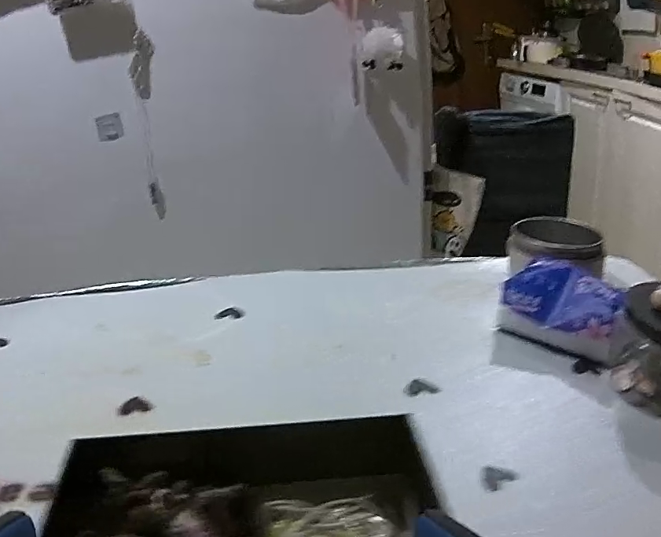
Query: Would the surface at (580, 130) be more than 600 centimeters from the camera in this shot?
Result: No
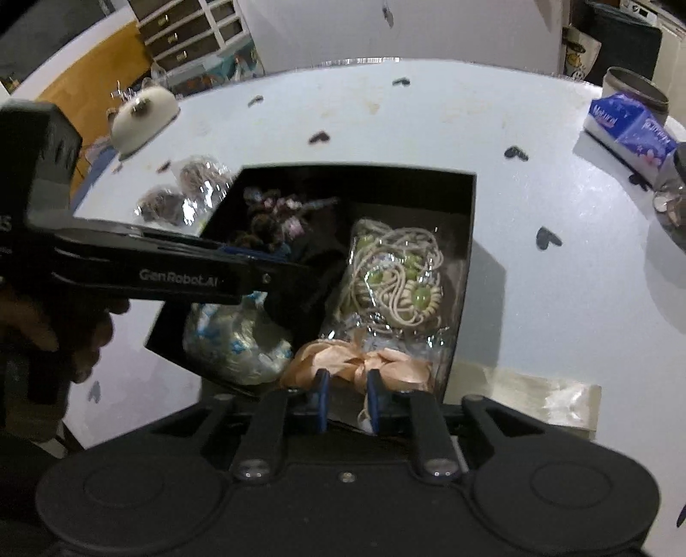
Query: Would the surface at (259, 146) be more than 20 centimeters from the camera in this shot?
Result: Yes
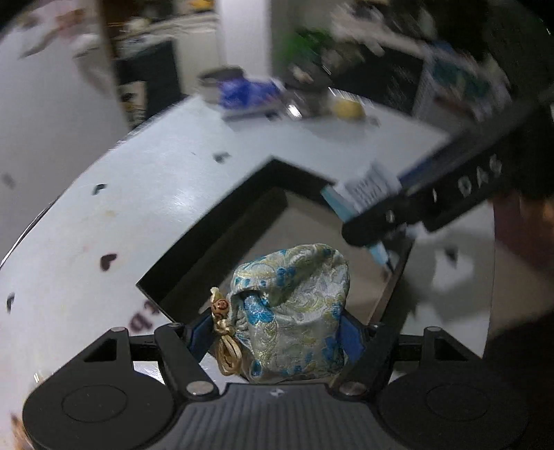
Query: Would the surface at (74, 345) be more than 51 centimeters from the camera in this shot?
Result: No
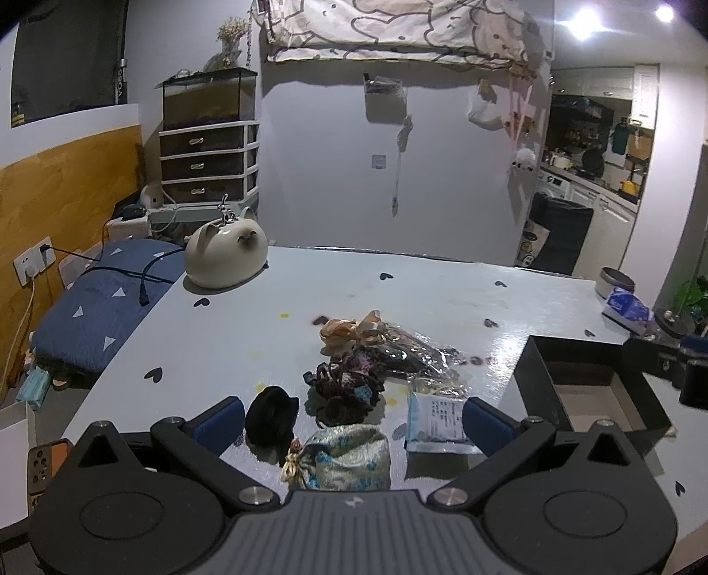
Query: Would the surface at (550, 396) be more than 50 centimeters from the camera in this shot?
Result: No
